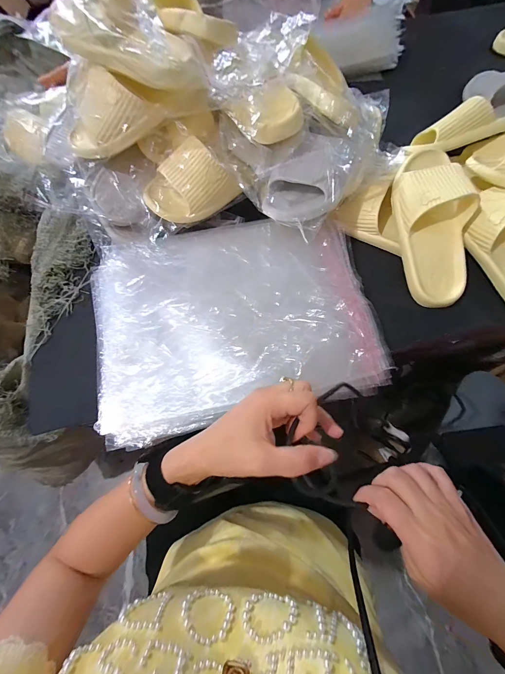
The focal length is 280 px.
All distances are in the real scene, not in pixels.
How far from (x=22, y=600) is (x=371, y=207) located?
0.65 meters

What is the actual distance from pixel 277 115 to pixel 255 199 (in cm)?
10.9

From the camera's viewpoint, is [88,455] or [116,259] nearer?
[116,259]

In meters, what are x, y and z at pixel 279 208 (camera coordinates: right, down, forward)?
(0.042, -0.197, 0.432)

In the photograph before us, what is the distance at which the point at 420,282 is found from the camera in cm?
45.3

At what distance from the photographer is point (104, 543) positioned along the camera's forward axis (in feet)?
0.90

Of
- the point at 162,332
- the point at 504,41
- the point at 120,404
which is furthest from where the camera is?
the point at 504,41

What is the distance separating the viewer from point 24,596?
24.3 cm

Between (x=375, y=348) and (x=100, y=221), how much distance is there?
0.50 m

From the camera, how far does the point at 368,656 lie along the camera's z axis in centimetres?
18.6

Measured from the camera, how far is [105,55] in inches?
14.62

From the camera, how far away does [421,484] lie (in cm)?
25.2

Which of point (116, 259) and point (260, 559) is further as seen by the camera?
point (116, 259)

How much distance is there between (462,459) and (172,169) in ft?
2.70

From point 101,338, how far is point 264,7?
526 millimetres

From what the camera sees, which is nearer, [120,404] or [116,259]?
[120,404]

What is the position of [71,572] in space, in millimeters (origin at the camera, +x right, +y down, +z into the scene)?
(-173, 224, 266)

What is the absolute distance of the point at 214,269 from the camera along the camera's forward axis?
46.0 cm

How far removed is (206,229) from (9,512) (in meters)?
1.38

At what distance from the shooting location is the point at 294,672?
6.99 inches

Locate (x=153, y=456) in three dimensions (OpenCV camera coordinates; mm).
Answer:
(-93, 112, 263)

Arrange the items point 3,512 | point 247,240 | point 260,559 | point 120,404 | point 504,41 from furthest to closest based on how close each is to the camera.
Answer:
point 3,512 → point 504,41 → point 247,240 → point 120,404 → point 260,559

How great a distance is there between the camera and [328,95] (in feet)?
1.35
